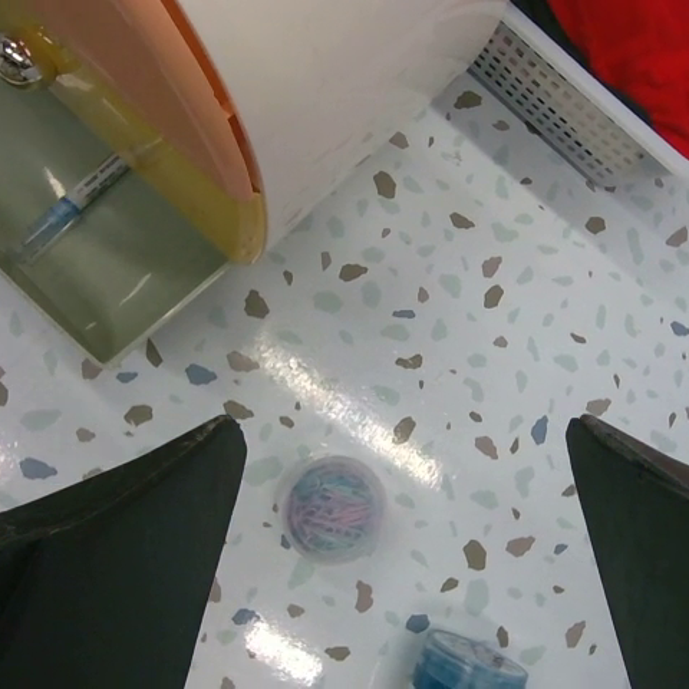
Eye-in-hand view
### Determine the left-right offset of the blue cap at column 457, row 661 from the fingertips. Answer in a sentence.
The left/right displacement of the blue cap at column 457, row 661 relative to the tool tip is 2.9 centimetres to the right.

